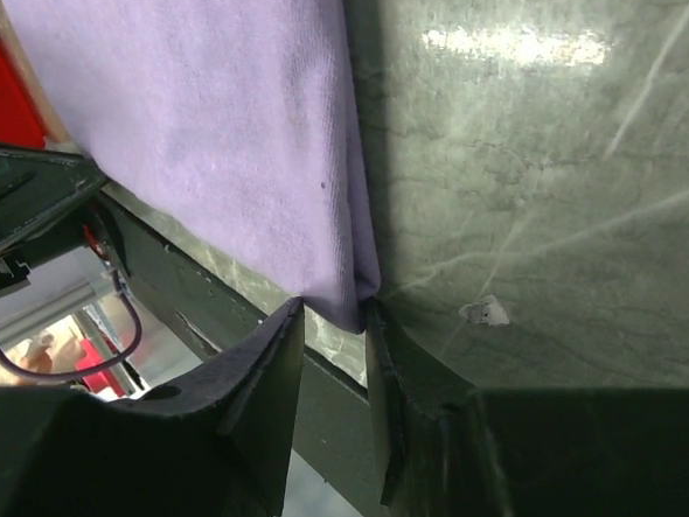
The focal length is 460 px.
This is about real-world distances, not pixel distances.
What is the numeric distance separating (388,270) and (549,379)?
51 mm

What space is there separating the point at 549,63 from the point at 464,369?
0.086 meters

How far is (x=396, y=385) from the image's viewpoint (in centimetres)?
8.0

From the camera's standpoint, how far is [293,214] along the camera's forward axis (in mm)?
133

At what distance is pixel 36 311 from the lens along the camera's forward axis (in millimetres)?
724

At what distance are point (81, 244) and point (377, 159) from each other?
41.6 centimetres

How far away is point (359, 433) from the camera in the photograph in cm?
21.1

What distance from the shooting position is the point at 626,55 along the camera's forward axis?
6.5 centimetres

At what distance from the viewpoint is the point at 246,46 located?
110 mm

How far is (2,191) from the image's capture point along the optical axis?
260mm

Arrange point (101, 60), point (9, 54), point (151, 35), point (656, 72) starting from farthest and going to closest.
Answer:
point (9, 54)
point (101, 60)
point (151, 35)
point (656, 72)

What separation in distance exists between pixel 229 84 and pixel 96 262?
57.6 cm

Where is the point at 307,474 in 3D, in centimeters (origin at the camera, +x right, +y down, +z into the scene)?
(-2.5, 14.9, 31.7)

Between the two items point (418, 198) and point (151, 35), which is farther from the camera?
point (151, 35)

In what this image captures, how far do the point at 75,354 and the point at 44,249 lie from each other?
1.141m

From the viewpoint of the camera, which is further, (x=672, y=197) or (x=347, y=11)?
(x=347, y=11)

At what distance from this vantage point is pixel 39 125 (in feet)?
1.383

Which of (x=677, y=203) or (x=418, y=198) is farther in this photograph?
(x=418, y=198)

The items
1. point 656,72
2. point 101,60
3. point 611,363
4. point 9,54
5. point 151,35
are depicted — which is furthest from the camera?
point 9,54

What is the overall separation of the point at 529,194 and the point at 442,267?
3.4 centimetres

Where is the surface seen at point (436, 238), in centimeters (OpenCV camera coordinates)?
(2.3, -0.5, 11.4)

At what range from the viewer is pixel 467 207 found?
10.1 cm

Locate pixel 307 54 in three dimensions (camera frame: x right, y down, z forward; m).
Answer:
(-0.008, -0.043, 0.095)
